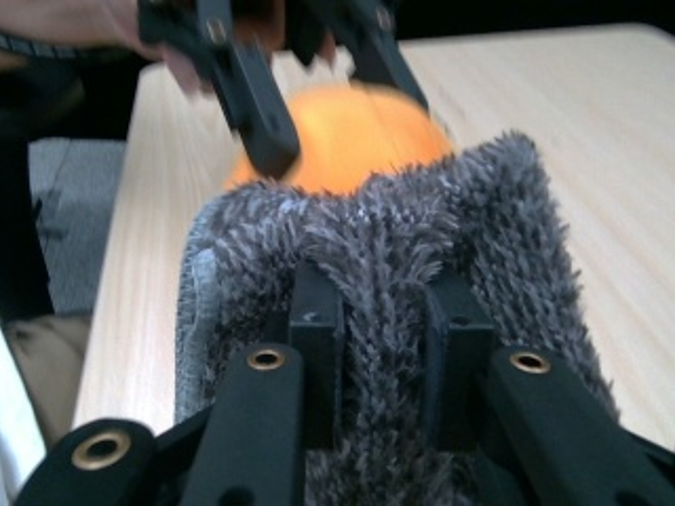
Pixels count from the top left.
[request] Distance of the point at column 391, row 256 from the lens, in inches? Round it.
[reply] Approximately 3 inches.
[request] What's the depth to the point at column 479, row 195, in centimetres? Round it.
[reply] Approximately 9 centimetres.
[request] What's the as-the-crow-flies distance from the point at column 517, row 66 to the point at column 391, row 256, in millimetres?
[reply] Approximately 482 millimetres.
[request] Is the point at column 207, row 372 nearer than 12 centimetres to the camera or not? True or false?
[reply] True.
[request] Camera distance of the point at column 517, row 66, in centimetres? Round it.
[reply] Approximately 48 centimetres.
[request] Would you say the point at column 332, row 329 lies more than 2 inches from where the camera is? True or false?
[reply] True.
